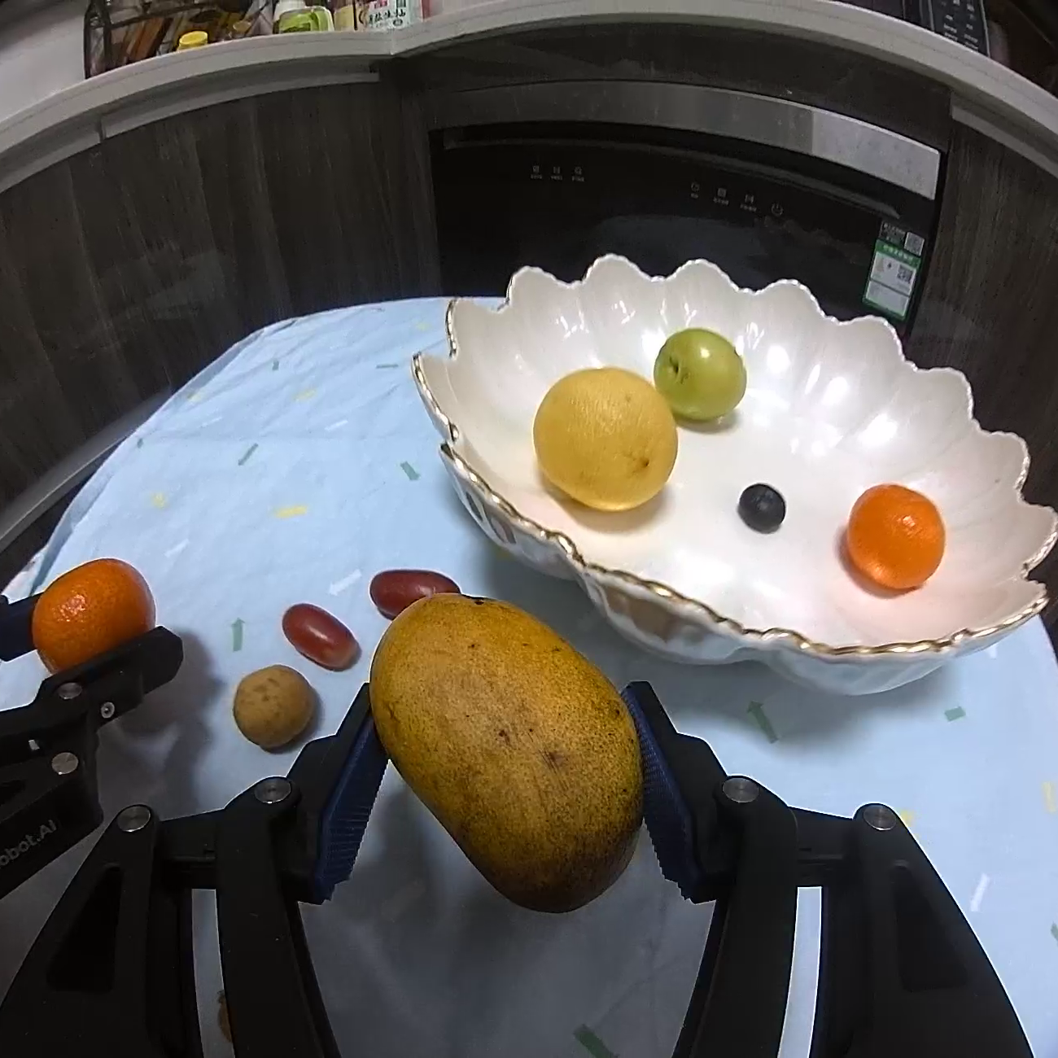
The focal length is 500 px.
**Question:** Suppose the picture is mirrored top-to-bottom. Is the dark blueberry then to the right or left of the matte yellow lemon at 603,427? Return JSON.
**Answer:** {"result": "right"}

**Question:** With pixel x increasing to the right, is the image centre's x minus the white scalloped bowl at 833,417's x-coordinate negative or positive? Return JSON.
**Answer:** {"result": "negative"}

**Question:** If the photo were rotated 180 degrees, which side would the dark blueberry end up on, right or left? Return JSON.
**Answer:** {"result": "left"}

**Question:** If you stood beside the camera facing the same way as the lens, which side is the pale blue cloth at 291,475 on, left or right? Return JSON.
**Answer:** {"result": "left"}

